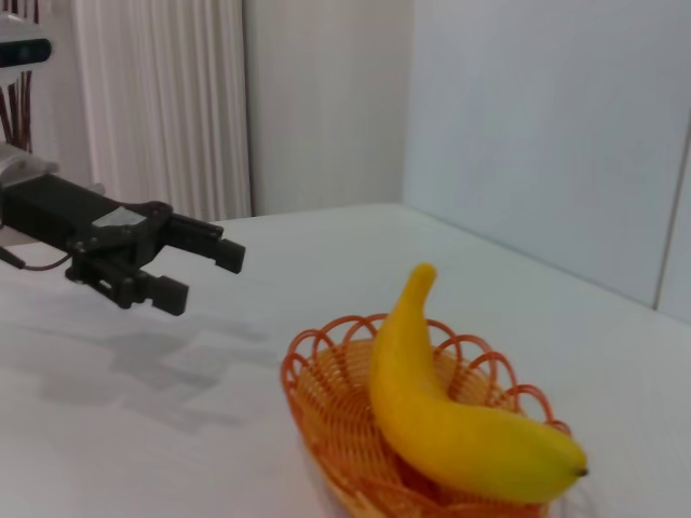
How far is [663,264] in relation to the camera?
553 mm

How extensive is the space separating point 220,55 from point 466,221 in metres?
0.892

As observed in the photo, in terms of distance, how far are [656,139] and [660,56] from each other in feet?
0.217

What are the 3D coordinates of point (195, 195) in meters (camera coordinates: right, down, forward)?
(-0.367, -0.151, 1.532)

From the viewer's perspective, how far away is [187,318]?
0.528 metres

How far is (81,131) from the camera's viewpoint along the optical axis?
4.891 feet

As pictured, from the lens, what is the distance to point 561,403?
16.34 inches

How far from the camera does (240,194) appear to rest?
1.575 m

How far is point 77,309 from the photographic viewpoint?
546 millimetres

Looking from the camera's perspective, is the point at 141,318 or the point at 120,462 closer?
the point at 120,462

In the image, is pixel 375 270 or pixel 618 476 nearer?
pixel 618 476

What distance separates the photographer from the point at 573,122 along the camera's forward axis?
61.8 centimetres

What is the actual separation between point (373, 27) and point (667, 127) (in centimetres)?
58.1

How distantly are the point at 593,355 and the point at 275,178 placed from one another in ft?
3.569

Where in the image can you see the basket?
(330, 416)

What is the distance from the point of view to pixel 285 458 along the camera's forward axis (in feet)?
1.172

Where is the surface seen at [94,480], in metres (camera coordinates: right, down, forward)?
(-0.133, 0.113, 0.339)

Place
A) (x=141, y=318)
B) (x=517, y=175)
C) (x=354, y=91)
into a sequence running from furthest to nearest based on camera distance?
1. (x=354, y=91)
2. (x=517, y=175)
3. (x=141, y=318)
